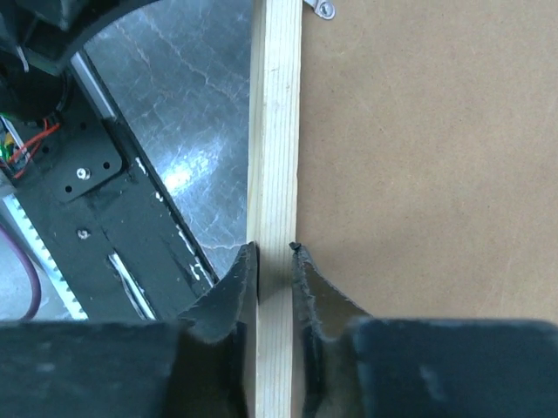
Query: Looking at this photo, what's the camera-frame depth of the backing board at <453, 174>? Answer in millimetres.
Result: ~208 millimetres
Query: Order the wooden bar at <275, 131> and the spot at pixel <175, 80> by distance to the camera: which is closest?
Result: the wooden bar at <275, 131>
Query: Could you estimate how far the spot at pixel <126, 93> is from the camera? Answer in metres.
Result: ~0.331 metres
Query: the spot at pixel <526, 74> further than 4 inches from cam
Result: yes
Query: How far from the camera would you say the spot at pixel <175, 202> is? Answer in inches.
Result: ~13.1 inches
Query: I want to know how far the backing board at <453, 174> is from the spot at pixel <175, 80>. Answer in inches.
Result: ~9.5 inches
